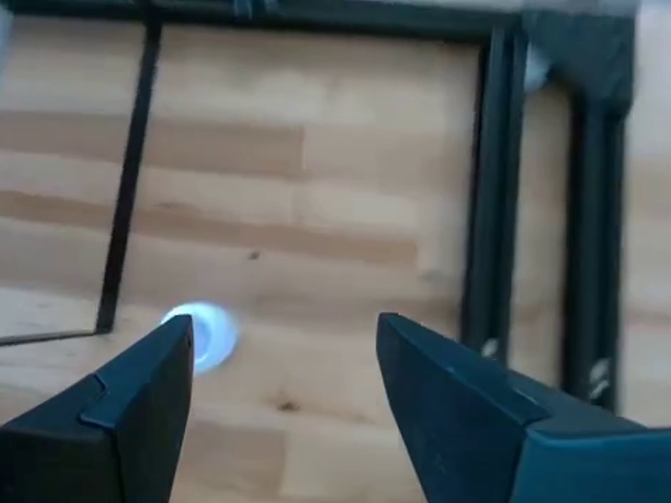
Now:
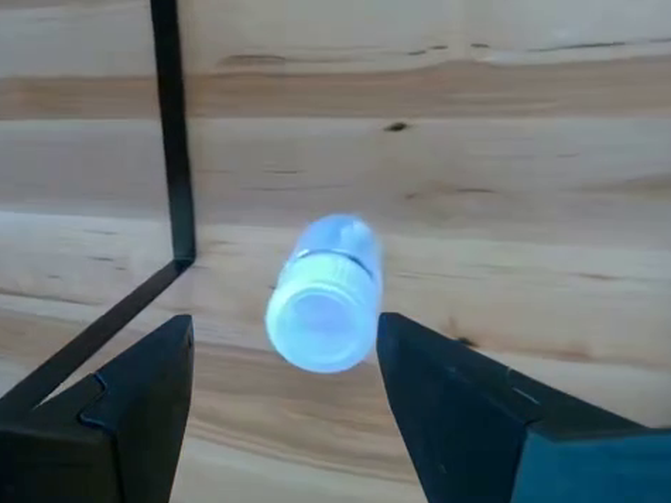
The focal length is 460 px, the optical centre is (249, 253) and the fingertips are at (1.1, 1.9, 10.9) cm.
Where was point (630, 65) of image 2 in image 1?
[380, 240]
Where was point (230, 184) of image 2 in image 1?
[147, 280]
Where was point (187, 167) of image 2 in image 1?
[121, 265]
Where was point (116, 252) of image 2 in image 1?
[44, 320]
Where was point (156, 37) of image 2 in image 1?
[122, 178]
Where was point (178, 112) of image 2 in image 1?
[124, 229]
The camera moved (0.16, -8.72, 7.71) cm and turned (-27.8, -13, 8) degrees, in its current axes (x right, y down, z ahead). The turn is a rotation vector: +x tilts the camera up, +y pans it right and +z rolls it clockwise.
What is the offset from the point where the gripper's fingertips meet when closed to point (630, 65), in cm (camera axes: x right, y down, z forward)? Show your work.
Same point in image 1: (380, 240)
Lens distortion: small
Corrected for the turn = (380, 240) rotated by (27.8, 13, -8) degrees = (517, -57)
Shift in y = -57 − 65 = -122 px
Pixels from centre = -57 − 253 = -310 px
Depth = (focal length × move down − pixels from centre × move ahead) ÷ shift = (460 × (-8.72) − (-310) × 7.71) ÷ (-122) = (-4011.2 − (-2390.1)) ÷ (-122) = -1621.1 ÷ (-122) = 13.3 cm
Right of the camera ≈ 11.2 cm
Down from the camera ≈ -5.5 cm
Offset = (right, down, depth) − fingertips = (11.2, -5.5, 13.3) − (1.1, 1.9, 10.9) = (10.1, -7.4, 2.4) cm
Is that point where the fingertips would close? no
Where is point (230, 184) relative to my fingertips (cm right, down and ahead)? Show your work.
Same point in image 1: (147, 280)
Lens distortion: small
Corrected for the turn = (147, 280) rotated by (27.8, 13, -8) degrees = (239, 54)
Shift in y = 54 − 184 = -130 px
Pixels from centre = 54 − 253 = -199 px
Depth = (focal length × move down − pixels from centre × move ahead) ÷ shift = (460 × (-8.72) − (-199) × 7.71) ÷ (-130) = (-4011.2 − (-1534.29)) ÷ (-130) = -2476.91 ÷ (-130) = 19.1 cm
Right of the camera = (x − centre x) × depth ÷ focal length = (230 − 249) × 19.1 ÷ 460 = -0.8 cm
Down from the camera = (y − centre y) × depth ÷ focal length = (184 − 253) × 19.1 ÷ 460 = -2.9 cm
Offset = (right, down, depth) − fingertips = (-0.8, -2.9, 19.1) − (1.1, 1.9, 10.9) = (-1.9, -4.8, 8.2) cm
Is that point where the fingertips would close? no
